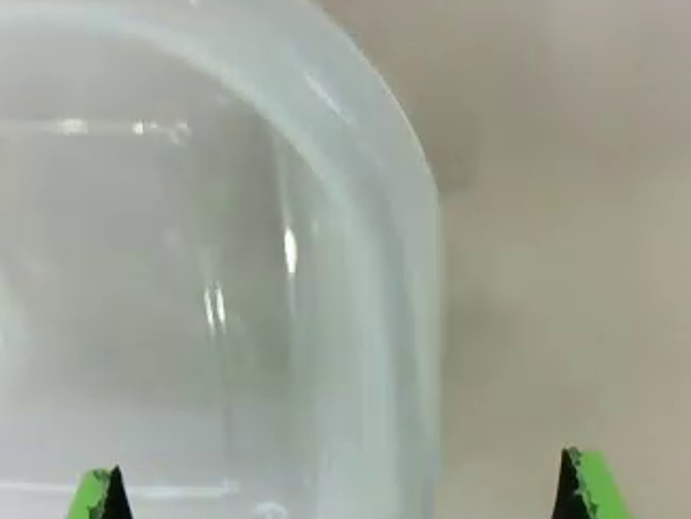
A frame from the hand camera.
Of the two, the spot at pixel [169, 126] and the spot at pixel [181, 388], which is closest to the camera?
spot at pixel [169, 126]
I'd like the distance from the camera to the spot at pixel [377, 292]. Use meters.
0.200
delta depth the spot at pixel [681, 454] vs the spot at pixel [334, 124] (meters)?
0.048
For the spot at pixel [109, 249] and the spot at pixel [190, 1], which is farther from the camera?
spot at pixel [109, 249]
